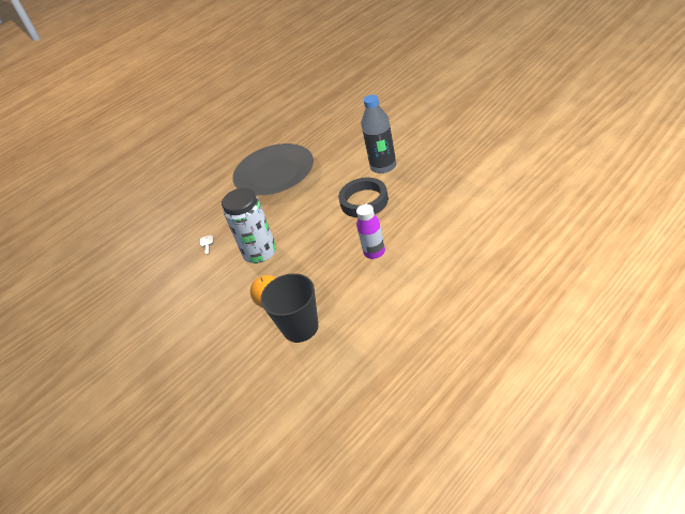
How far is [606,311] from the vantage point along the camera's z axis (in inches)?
38.59

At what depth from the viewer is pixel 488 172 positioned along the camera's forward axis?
50.24 inches

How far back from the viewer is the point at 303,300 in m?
1.079

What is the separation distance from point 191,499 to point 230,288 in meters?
0.412

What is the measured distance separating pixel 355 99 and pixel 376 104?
35.6 centimetres

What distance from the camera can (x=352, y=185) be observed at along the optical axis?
1.301 m

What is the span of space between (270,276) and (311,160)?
1.284ft

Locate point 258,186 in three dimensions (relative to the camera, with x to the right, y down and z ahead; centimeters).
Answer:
(-19.0, -15.8, 139.5)

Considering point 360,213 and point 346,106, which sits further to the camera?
point 346,106

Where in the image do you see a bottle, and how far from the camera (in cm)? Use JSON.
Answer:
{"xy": [369, 232], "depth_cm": 111.9}

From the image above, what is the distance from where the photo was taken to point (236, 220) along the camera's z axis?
1.135 m

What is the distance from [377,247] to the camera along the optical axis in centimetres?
114.8

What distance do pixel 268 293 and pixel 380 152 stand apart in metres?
0.438

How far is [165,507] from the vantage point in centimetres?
89.3

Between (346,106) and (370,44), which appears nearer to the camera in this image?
(346,106)

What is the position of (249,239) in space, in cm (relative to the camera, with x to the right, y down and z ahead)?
(-17.5, -3.3, 116.9)

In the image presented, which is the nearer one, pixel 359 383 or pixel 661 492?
pixel 661 492

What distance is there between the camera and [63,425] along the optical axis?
3.391ft

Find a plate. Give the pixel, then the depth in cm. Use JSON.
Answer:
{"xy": [273, 168], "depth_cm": 143.4}
